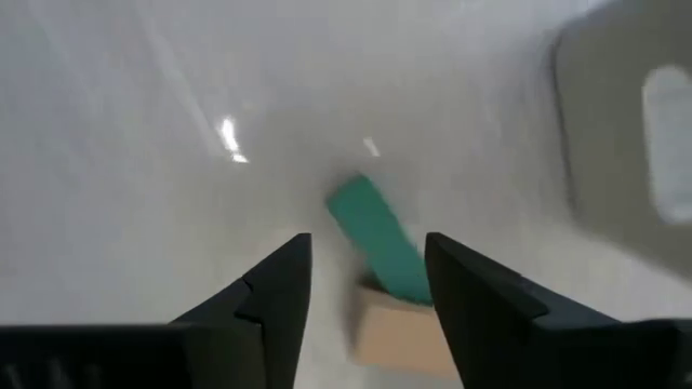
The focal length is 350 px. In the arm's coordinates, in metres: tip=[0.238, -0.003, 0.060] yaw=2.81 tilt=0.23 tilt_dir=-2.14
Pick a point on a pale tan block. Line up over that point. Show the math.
Pale tan block: at (402, 331)
Where the gripper would land: (360, 214)
Offset right in the image ≈ 0.019 m
Offset up in the image ≈ -0.055 m
Image right, in the arm's axes = (cos(yaw), sin(yaw)) = (cos(2.81), sin(2.81)) = (-0.946, 0.326)
Image up, in the arm's axes = (-sin(yaw), cos(yaw)) = (-0.326, -0.946)
Move = offset right * image right + offset up * image up = 0.019 * (-0.946, 0.326) + (-0.055) * (-0.326, -0.946) = (0.000, 0.058) m
Goal = tip + move = (0.238, -0.003) + (0.000, 0.058) = (0.238, 0.055) m
Length of the move = sqrt(0.000^2 + 0.058^2) = 0.058 m
Lined up already (within 0.02 m)? 0.058 >= 0.02, so no
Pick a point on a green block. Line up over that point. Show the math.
Green block: at (377, 251)
Where the gripper would land: (360, 214)
Offset right in the image ≈ 0.008 m
Offset up in the image ≈ -0.018 m
Image right, in the arm's axes = (cos(yaw), sin(yaw)) = (cos(2.81), sin(2.81)) = (-0.946, 0.326)
Image up, in the arm's axes = (-sin(yaw), cos(yaw)) = (-0.326, -0.946)
Move = offset right * image right + offset up * image up = 0.008 * (-0.946, 0.326) + (-0.018) * (-0.326, -0.946) = (-0.002, 0.020) m
Goal = tip + move = (0.238, -0.003) + (-0.002, 0.020) = (0.236, 0.017) m
Length of the move = sqrt((-0.002)^2 + 0.020^2) = 0.02010 m
Lined up already (within 0.02 m)? 0.02010 >= 0.02, so no
